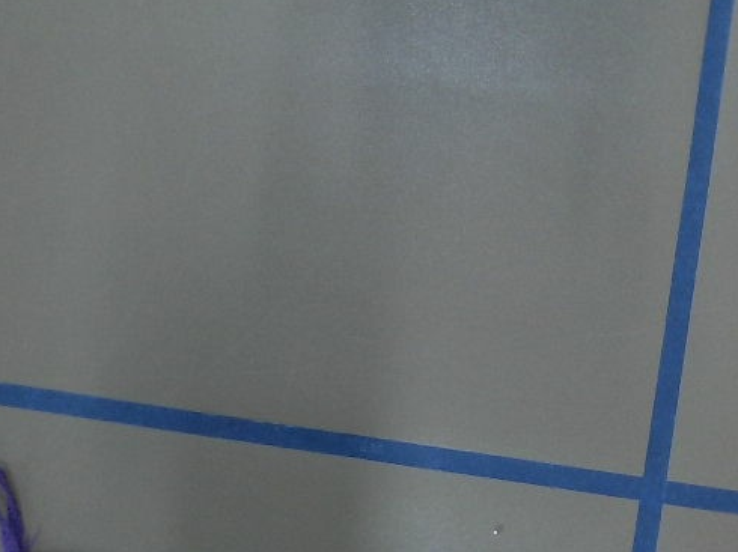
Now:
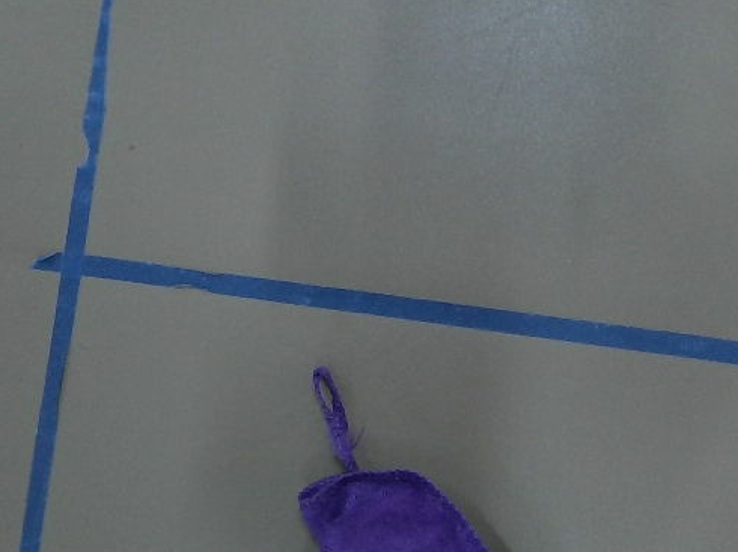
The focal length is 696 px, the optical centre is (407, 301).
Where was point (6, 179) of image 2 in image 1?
out of view
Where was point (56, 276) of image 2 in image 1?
out of view
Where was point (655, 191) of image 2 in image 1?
[341, 296]
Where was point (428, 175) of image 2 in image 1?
[115, 270]
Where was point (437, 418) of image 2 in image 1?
[116, 521]
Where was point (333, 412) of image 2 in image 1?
[6, 514]
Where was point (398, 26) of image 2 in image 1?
[89, 115]
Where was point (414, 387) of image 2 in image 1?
[94, 488]
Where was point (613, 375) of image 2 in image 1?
[293, 479]
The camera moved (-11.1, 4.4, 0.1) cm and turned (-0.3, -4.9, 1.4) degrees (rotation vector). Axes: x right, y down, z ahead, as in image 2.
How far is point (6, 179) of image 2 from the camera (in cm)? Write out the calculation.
Same point in image 1: out of view, so can't triangulate
Depth ≈ 33.0 cm
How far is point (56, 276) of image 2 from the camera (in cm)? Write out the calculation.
Same point in image 1: out of view, so can't triangulate
Depth ≈ 32.6 cm
